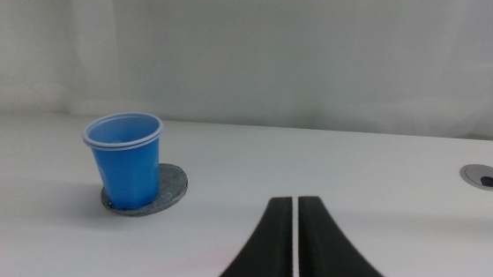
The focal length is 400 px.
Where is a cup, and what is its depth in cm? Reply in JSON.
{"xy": [122, 134], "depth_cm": 40.7}
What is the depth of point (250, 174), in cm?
48.8
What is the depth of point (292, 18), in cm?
55.2
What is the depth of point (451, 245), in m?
0.387
